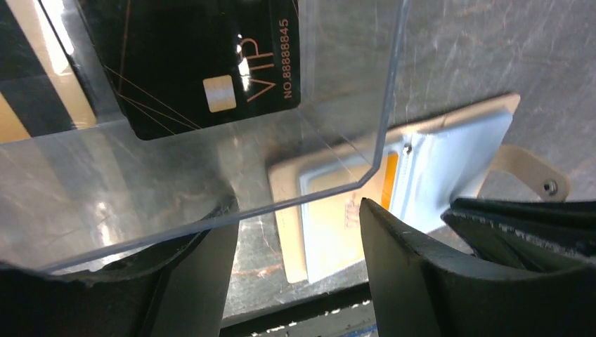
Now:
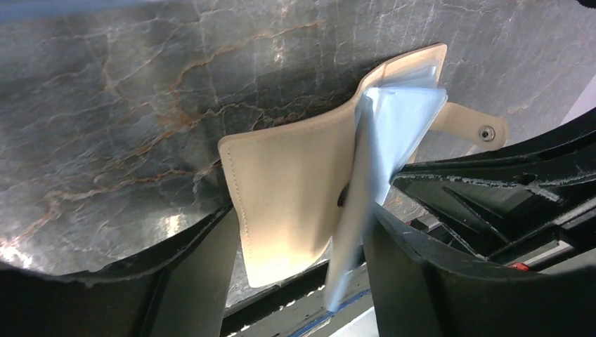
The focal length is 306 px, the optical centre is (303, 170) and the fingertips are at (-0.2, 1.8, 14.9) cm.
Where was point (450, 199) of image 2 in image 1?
[503, 250]
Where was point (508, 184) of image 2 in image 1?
[566, 250]
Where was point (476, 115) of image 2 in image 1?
[542, 164]
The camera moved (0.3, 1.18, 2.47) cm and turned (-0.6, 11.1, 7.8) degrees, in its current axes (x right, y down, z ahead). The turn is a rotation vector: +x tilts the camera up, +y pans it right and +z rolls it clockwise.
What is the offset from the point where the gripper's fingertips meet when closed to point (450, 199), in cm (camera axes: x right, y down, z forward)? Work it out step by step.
Match in image 1: (503, 250)
Lens distortion: too large to triangulate
Estimated depth ≈ 20.2 cm
Right of the camera = (x - centre x) × depth / focal length = (450 - 303) × 20.2 / 306 = 9.7 cm
Down from the camera = (y - centre y) × depth / focal length = (199 - 170) × 20.2 / 306 = 1.9 cm
From the fingertips = (right, down, depth) - fingertips = (9.7, 1.9, 20.2) - (-0.2, 1.8, 14.9) = (9.9, 0.1, 5.3) cm
Between the fingers? no
